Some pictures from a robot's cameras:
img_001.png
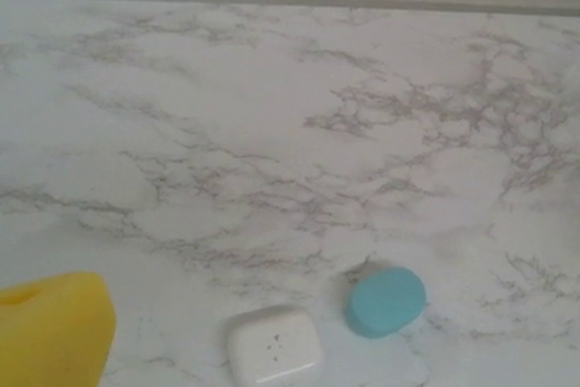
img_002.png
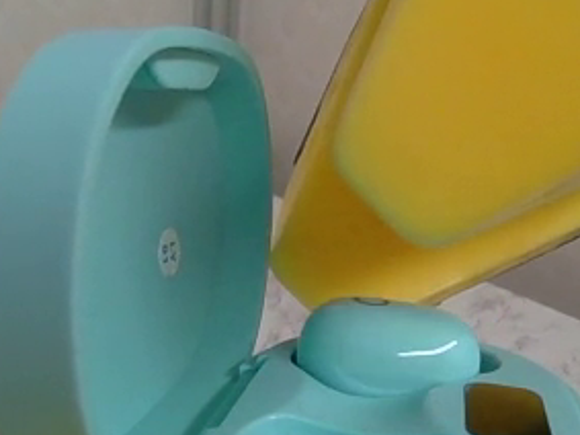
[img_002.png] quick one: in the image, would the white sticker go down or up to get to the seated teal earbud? down
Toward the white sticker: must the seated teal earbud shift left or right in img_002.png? left
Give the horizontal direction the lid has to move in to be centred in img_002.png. right
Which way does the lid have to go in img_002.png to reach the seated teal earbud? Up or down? down
